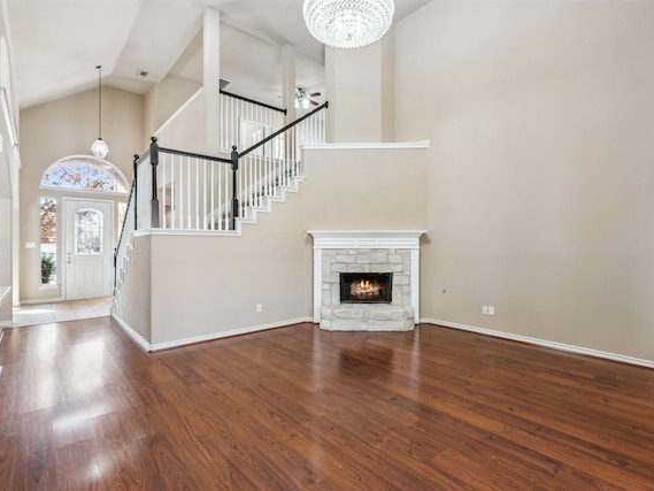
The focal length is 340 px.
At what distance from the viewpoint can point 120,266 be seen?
575 centimetres

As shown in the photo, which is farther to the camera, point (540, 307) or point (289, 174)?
point (289, 174)

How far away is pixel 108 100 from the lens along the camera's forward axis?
8715mm

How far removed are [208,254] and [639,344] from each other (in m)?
4.96

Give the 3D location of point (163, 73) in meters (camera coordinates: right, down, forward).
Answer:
(-3.66, -3.89, 7.92)

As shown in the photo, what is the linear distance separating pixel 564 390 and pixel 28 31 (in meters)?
7.91

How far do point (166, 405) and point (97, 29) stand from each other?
6.01m

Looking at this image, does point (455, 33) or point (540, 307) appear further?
point (455, 33)

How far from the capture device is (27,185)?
774 centimetres

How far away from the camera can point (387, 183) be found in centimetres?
536

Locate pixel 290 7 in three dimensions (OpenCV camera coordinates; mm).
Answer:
(-593, -3914, 5683)

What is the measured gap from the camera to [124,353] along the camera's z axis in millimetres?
4103

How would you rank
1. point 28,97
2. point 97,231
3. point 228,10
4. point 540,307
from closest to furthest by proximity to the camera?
point 540,307
point 228,10
point 28,97
point 97,231

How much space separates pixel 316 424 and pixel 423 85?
5063 millimetres

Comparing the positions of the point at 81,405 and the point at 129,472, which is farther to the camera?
the point at 81,405

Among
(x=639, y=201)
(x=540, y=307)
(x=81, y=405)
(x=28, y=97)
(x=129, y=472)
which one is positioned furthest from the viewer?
(x=28, y=97)

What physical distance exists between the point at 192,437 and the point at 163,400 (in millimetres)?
715

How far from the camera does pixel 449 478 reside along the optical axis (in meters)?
1.80

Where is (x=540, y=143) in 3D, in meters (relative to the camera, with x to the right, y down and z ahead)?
(2.60, -1.24, 4.05)

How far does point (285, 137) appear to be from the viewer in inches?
231

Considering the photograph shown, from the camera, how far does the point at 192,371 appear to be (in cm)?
345

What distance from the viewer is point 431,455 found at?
199 cm

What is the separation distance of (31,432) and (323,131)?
17.6ft
